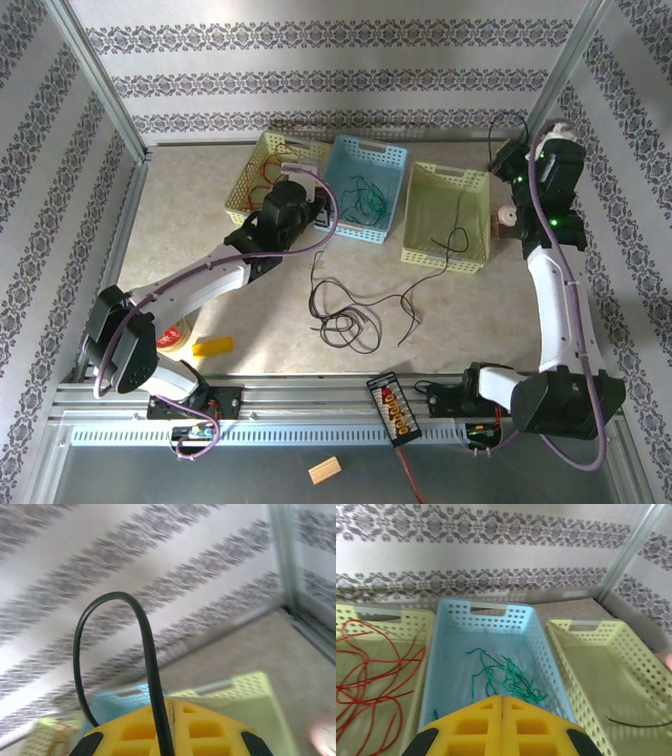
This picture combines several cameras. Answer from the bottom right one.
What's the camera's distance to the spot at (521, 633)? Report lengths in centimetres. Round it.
around 51 centimetres
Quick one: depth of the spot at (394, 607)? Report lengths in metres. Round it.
around 0.38 metres
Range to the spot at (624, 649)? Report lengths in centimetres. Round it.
around 49 centimetres
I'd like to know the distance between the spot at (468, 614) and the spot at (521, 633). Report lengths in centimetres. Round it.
around 14 centimetres
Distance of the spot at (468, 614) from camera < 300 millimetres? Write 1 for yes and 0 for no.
0
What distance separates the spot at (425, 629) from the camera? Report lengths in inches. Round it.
around 16 inches
